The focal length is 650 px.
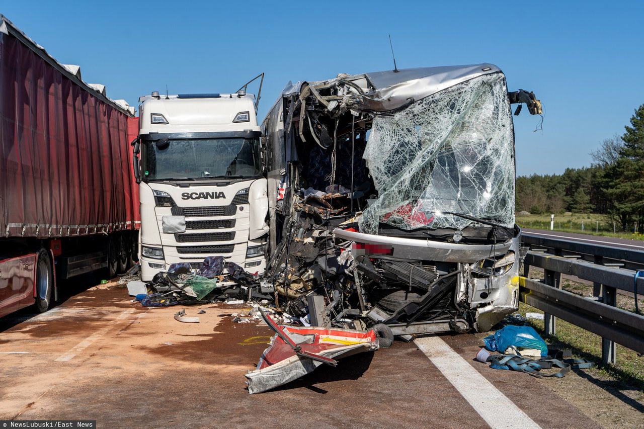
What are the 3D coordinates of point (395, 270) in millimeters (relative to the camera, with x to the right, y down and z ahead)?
(828, 633, 7352)

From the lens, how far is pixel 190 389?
561cm

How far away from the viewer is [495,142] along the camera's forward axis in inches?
311

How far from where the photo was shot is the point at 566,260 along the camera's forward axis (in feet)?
23.2

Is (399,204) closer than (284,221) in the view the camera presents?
Yes

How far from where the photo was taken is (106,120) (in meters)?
15.0

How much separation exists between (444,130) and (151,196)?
240 inches

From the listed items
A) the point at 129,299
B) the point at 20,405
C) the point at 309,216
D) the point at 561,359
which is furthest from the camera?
the point at 129,299

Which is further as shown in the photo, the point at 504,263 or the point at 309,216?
the point at 309,216

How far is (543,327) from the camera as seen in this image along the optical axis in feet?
27.1

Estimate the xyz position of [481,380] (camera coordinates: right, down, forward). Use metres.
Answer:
(1.42, 1.48, 5.81)

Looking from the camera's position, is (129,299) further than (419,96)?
Yes

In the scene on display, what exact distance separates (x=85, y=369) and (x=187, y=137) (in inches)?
256

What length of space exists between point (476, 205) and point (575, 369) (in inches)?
90.6

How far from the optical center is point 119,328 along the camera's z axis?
8.80 metres

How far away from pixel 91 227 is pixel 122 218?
9.09ft

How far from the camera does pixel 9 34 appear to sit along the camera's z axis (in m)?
9.05

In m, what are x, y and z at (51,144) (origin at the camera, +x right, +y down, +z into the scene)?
(-4.43, -1.15, 10.71)

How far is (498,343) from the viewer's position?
672cm

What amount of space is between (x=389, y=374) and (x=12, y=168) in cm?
599

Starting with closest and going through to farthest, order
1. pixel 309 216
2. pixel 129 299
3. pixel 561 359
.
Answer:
1. pixel 561 359
2. pixel 309 216
3. pixel 129 299

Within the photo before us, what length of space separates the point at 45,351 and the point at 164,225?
4.79 m

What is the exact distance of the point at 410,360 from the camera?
22.1 ft
